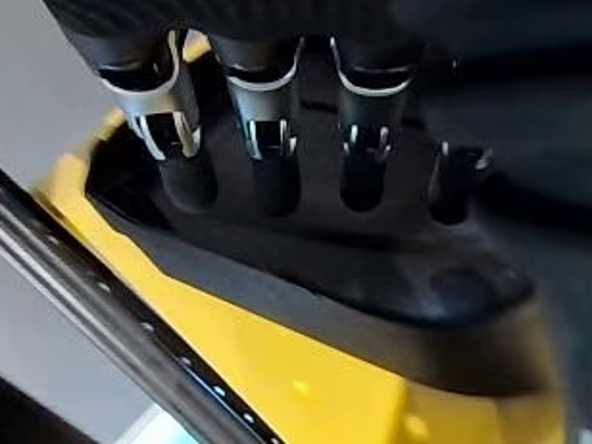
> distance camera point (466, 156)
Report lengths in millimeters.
about 145 millimetres
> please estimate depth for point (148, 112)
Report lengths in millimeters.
about 156 millimetres
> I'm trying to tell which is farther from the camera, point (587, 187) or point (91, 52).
point (91, 52)
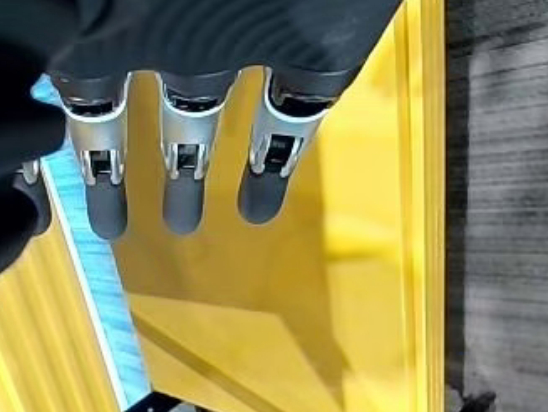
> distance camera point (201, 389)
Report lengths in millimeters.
about 731 millimetres
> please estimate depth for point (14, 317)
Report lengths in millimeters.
about 180 millimetres
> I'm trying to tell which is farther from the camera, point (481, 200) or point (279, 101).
point (481, 200)
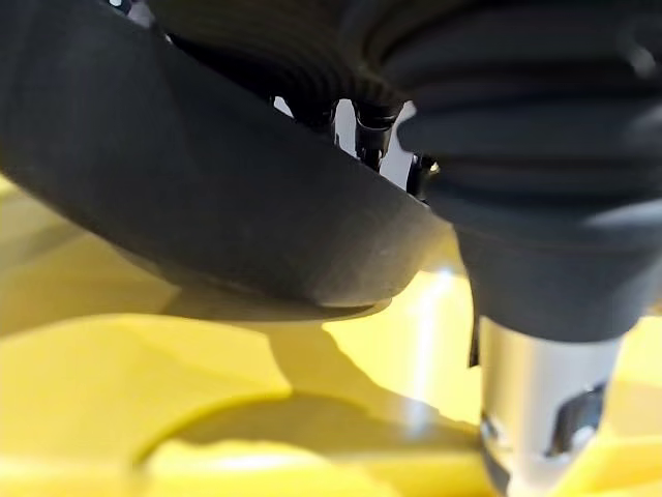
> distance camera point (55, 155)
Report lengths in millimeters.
about 70 millimetres
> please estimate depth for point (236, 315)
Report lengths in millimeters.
about 137 millimetres
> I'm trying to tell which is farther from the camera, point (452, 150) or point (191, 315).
point (191, 315)
